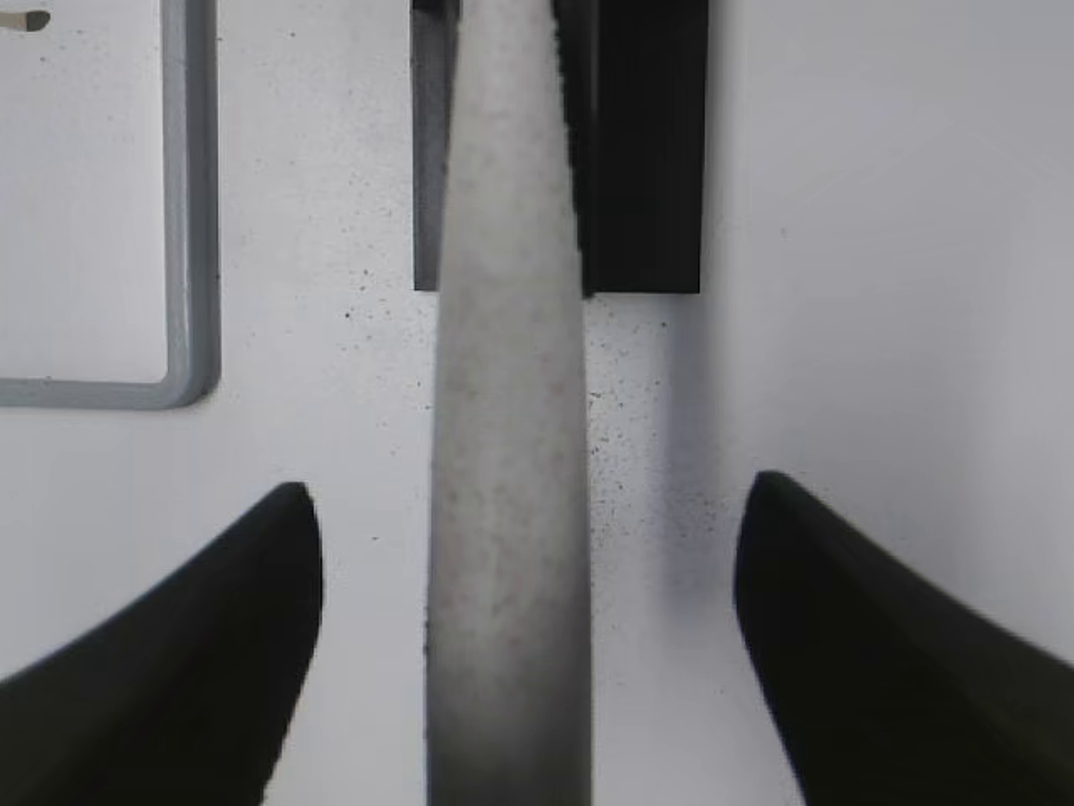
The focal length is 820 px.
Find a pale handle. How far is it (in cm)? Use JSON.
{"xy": [505, 504], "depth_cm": 9.1}
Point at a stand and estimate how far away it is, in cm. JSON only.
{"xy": [646, 150], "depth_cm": 21.6}
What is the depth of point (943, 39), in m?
0.213
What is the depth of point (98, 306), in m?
0.228
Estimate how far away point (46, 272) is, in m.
0.228
